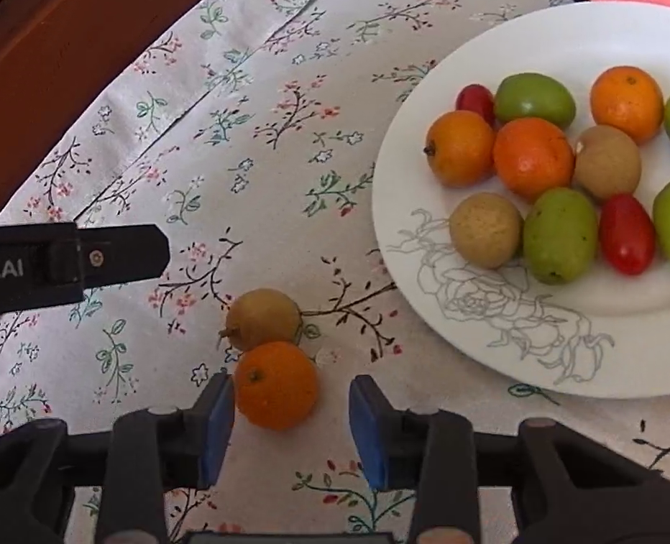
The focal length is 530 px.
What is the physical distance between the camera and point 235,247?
0.265 m

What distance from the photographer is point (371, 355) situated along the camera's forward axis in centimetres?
20.5

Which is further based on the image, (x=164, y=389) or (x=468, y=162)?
(x=164, y=389)

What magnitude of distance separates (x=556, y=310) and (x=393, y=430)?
103 millimetres

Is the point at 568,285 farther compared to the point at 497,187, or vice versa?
the point at 497,187

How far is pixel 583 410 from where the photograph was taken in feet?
0.526

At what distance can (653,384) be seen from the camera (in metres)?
0.143

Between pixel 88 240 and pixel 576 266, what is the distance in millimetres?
155

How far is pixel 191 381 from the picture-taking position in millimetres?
232

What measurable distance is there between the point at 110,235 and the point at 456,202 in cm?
14.1

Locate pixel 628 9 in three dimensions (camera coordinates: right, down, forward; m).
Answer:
(0.156, -0.134, 0.224)

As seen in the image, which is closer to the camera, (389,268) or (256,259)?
(389,268)

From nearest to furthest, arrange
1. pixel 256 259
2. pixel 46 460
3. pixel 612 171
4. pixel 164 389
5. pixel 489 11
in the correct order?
pixel 46 460 < pixel 612 171 < pixel 164 389 < pixel 256 259 < pixel 489 11

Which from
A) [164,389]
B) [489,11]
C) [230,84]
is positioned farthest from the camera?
[230,84]

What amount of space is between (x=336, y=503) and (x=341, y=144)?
0.182m

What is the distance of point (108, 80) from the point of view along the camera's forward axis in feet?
1.219

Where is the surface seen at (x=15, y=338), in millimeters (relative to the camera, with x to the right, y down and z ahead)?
(-209, 45, 305)

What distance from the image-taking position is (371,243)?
0.769 ft

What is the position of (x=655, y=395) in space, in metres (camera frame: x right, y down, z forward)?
(0.100, 0.038, 0.141)

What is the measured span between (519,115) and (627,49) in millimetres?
83

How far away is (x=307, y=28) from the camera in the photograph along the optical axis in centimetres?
37.7

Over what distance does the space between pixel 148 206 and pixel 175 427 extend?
0.244 metres

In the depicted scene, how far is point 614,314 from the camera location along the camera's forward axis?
169mm
